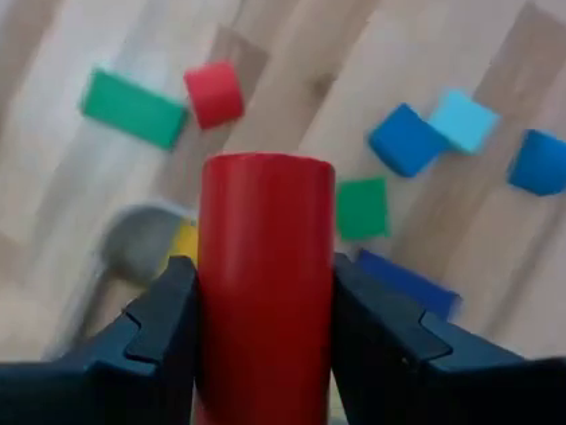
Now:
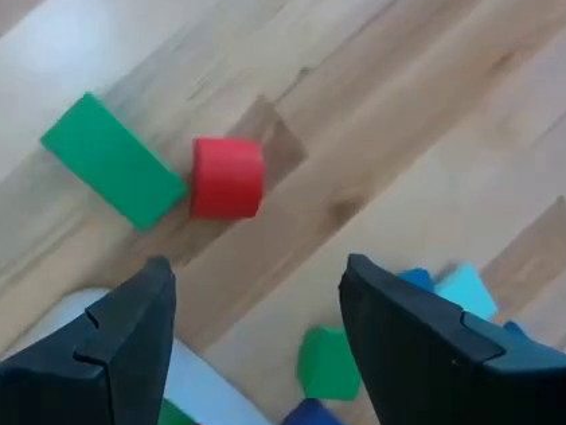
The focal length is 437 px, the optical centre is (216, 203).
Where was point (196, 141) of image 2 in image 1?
[185, 74]
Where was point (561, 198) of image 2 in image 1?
[529, 3]
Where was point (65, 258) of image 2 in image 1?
[125, 190]
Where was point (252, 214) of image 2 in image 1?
[241, 114]
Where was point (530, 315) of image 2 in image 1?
[547, 119]
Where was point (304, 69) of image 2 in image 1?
out of view
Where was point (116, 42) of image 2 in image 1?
[106, 30]
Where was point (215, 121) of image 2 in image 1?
[193, 56]
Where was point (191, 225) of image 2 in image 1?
[205, 137]
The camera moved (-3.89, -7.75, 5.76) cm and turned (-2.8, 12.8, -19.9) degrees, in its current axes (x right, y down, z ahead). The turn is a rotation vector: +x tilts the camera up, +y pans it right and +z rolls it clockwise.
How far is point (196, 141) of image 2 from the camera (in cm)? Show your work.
In image 1: (185, 74)
Lens distortion: small
Without the rotation = (185, 74) rotated by (2.8, -12.8, 19.9) degrees = (137, 26)
Shift in y = 26 − 141 = -115 px
Pixels from centre = 26 − 203 = -177 px
Depth = (focal length × move down − pixels from centre × move ahead) ÷ shift = (437 × (-7.75) − (-177) × 5.76) ÷ (-115) = (-3386.75 − (-1019.52)) ÷ (-115) = -2367.23 ÷ (-115) = 20.6 cm
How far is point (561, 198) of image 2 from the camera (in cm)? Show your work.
In image 1: (529, 3)
Lens distortion: small
Without the rotation = (529, 3) rotated by (2.8, -12.8, 19.9) degrees = (449, 96)
Shift in x = 449 − 561 = -112 px
Pixels from centre = 449 − 216 = 233 px
Depth = (focal length × move right − pixels from centre × move ahead) ÷ shift = (437 × (-3.89) − 233 × 5.76) ÷ (-112) = (-1699.93 − 1342.08) ÷ (-112) = -3042.01 ÷ (-112) = 27.2 cm
